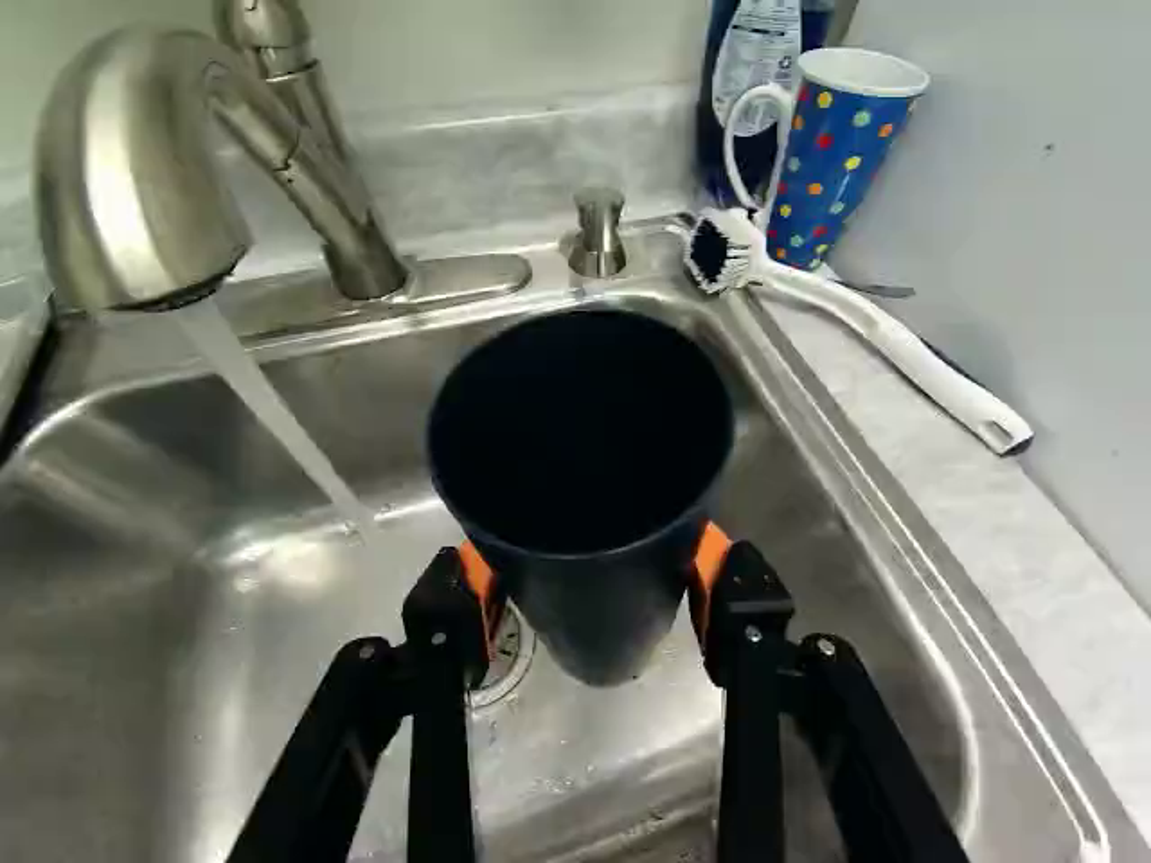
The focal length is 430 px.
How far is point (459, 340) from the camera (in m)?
0.36
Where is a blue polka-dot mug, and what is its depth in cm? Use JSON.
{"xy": [853, 103], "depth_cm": 27.1}
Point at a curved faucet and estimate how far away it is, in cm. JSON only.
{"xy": [141, 223], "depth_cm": 10.8}
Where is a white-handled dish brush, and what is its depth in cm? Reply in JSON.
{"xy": [725, 256], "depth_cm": 33.4}
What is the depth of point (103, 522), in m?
0.32
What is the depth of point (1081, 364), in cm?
24.1
